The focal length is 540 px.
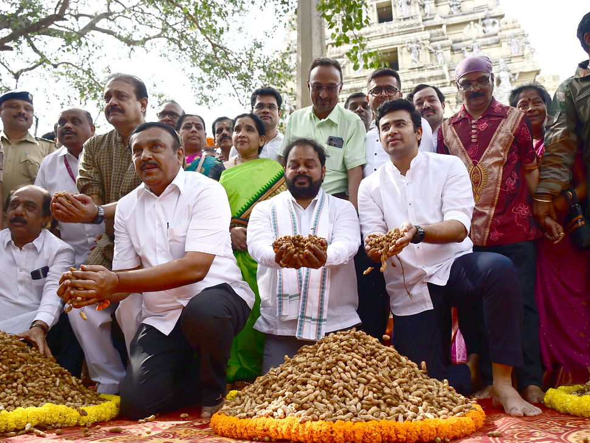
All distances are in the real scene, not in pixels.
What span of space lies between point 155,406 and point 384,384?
1.42 m

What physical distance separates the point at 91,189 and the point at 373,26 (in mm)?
20250

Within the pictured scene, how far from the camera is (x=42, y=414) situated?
2.85 metres

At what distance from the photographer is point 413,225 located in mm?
3344

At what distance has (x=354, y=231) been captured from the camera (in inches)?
150

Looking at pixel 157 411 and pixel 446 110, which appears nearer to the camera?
pixel 157 411

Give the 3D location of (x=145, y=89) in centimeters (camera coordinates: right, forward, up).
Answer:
(-125, 449, 110)

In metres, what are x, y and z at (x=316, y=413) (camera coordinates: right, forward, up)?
(0.10, 2.48, -0.88)

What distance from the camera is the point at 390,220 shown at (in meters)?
3.73

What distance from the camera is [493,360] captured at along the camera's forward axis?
314cm

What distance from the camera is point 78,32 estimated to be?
10.6m

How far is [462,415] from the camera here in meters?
2.58

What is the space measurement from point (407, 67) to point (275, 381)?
64.2 ft

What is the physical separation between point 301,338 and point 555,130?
7.86 feet

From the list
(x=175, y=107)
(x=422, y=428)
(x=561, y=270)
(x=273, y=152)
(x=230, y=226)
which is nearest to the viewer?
(x=422, y=428)

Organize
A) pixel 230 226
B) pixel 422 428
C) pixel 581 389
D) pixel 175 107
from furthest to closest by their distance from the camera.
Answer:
pixel 175 107
pixel 230 226
pixel 581 389
pixel 422 428

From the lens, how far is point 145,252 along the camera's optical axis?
3.53m

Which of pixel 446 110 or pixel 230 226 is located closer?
pixel 230 226

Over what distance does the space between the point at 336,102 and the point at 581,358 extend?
2810mm

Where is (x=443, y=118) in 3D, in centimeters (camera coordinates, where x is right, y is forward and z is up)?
(151, 546, 104)

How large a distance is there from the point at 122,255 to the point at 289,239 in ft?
3.90

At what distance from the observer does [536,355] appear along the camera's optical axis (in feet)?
11.4

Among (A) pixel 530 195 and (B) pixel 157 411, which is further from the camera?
(A) pixel 530 195
